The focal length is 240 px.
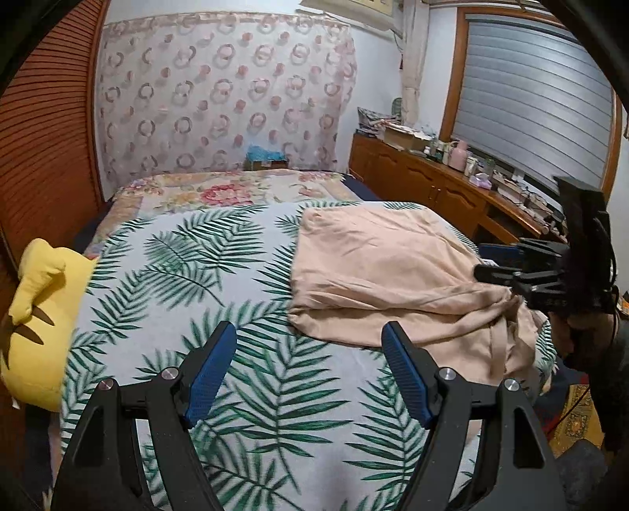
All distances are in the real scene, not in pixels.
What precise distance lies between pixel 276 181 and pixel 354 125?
133.0cm

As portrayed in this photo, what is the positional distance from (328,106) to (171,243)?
207.5 centimetres

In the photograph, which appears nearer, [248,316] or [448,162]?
[248,316]

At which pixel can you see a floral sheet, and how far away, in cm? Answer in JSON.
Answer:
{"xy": [228, 188], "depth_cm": 109.7}

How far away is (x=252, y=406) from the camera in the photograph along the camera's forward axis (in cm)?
15.5

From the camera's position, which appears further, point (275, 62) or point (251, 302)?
point (275, 62)

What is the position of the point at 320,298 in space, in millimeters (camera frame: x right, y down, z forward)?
(11, 33, 235)

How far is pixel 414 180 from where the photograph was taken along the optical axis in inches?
61.48

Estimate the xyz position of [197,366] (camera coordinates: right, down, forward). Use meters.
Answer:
(-0.040, 0.037, 0.076)

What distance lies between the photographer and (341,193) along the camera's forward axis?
1.259 meters

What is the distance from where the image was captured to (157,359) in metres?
0.166

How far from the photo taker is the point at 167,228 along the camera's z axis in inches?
12.51

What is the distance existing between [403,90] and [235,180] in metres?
1.818

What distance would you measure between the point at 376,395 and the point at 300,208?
0.324 m

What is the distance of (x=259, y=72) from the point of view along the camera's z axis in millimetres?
1435

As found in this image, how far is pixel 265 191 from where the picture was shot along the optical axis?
3.690ft

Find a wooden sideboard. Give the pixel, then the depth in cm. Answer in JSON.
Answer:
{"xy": [432, 188], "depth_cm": 144.1}

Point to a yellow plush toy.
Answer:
[39, 314]

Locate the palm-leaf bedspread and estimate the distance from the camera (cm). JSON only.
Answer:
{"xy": [188, 283], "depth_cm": 24.2}

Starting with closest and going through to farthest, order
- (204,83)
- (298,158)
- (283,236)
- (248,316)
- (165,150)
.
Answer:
(248,316), (283,236), (204,83), (165,150), (298,158)

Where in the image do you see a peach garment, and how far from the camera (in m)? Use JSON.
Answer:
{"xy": [393, 271], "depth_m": 0.300}

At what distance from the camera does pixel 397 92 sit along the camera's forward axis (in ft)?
6.283
